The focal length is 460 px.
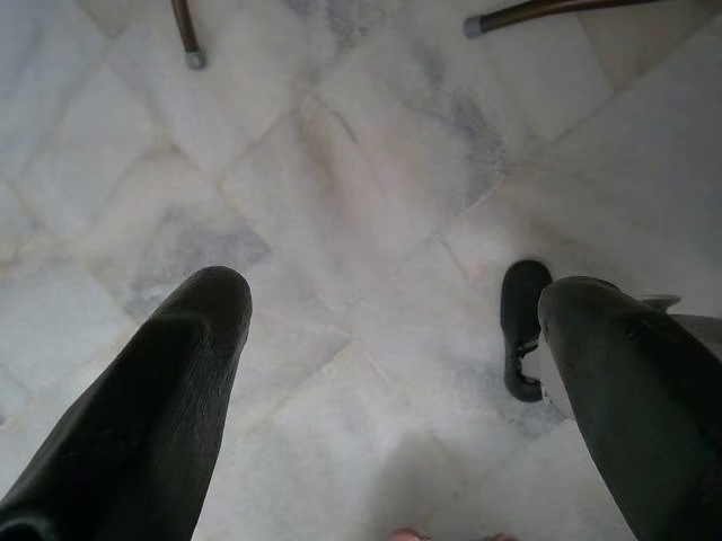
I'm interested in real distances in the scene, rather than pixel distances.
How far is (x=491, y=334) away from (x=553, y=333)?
1.817 feet

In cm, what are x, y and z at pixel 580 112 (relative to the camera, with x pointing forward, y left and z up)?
(59.9, -27.9, 20.5)

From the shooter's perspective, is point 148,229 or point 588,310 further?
point 148,229

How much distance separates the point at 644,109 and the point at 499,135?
184 millimetres

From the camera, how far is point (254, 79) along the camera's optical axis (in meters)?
0.651

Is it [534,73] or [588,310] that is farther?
[534,73]

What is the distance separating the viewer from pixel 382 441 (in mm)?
661

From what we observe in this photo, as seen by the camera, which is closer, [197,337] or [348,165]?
[197,337]

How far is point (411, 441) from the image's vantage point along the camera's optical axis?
655mm

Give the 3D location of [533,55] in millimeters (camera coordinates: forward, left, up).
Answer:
(602, -218, 280)

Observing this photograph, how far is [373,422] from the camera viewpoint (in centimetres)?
66.1

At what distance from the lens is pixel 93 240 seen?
2.310 ft

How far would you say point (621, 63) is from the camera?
590mm

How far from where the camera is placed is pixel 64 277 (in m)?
0.715

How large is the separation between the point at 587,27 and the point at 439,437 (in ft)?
1.914

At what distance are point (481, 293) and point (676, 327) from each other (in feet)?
1.862

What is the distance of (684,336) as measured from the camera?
0.070 metres

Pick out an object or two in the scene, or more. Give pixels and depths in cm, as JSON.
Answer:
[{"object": "tiled floor", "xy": [339, 169], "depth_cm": 64.5}]
